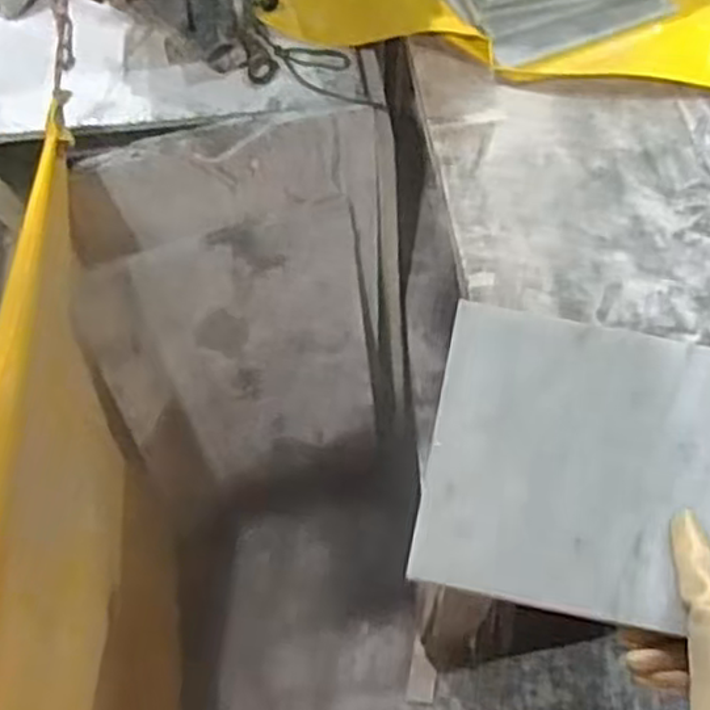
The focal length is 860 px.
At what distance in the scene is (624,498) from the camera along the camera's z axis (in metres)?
0.57

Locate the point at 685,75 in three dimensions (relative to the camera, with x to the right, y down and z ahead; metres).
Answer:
(0.310, -0.261, 0.766)

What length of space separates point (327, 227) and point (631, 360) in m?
0.45

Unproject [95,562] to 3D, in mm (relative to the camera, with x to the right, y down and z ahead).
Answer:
(-270, 213, 961)

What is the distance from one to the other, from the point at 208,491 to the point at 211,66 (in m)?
0.60

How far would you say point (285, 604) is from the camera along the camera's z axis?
1333mm

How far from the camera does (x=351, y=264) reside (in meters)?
1.02

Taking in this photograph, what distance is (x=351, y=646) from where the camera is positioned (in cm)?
129.8

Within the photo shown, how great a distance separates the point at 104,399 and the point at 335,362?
291 mm

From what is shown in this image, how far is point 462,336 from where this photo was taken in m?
0.61

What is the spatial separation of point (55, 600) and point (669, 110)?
72.9 centimetres

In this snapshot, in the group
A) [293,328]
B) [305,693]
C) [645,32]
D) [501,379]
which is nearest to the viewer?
[501,379]

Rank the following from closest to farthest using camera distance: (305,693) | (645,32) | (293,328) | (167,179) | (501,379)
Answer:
1. (501,379)
2. (645,32)
3. (167,179)
4. (293,328)
5. (305,693)

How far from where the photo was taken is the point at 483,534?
1.824 ft

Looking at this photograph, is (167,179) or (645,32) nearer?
(645,32)

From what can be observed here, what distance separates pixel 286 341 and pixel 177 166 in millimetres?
292

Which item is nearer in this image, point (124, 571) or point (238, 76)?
point (238, 76)

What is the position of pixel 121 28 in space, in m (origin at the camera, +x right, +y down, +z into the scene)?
(-0.256, -0.359, 0.931)

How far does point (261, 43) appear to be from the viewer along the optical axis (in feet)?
2.81

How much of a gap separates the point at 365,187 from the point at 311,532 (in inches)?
24.37

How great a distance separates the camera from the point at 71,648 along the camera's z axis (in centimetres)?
90.4

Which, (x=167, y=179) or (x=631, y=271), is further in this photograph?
(x=167, y=179)

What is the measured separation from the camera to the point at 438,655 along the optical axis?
1.27 metres
